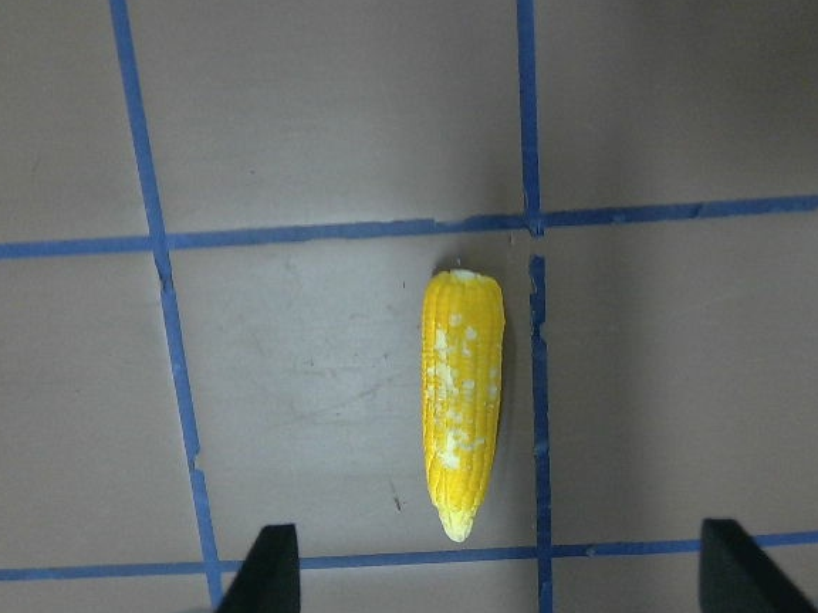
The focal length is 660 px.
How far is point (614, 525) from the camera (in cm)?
46.1
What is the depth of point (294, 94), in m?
0.389
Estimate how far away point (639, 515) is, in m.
0.459
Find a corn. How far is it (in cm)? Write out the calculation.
Location: (462, 302)
Endpoints: (422, 405), (499, 405)
Apparent size = 499 − 422 = 77 px
Real size ≈ 4.6 cm
Depth = focal length × real size ÷ apparent size = 660 × 4.6 ÷ 77 = 39.4 cm
